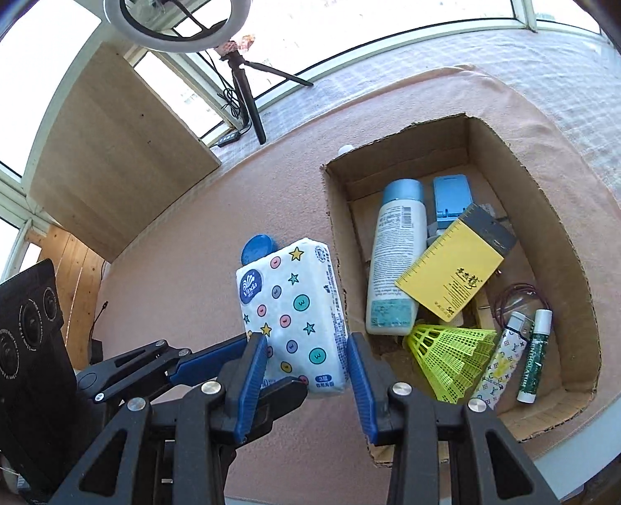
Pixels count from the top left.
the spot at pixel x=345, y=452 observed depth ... 0.172 meters.
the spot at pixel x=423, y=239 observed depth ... 0.185 meters.
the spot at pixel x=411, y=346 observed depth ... 0.164 meters.
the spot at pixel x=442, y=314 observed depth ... 0.149 meters.
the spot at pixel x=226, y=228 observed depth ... 0.381 meters.
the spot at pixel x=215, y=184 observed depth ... 0.465 meters.
